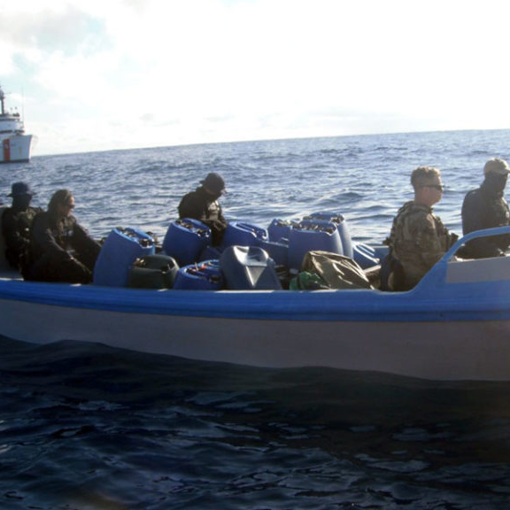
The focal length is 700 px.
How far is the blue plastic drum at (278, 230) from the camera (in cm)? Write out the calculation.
Endpoints: (267, 228), (291, 228)
Real span ≈ 24.3 cm
Apparent span = 291 - 267 = 24 px
Distance from the camera = focal length * real span / apparent span = 700 * 24.3 / 24 = 708.8 cm
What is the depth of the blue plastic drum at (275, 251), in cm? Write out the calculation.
Endpoints: (258, 246), (287, 246)
Real span ≈ 27.3 cm
Apparent span = 287 - 258 = 29 px
Distance from the camera = focal length * real span / apparent span = 700 * 27.3 / 29 = 659.0 cm
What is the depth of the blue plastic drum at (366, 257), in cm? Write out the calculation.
Endpoints: (365, 244), (365, 269)
Real span ≈ 24.6 cm
Apparent span = 269 - 244 = 25 px
Distance from the camera = focal length * real span / apparent span = 700 * 24.6 / 25 = 688.8 cm
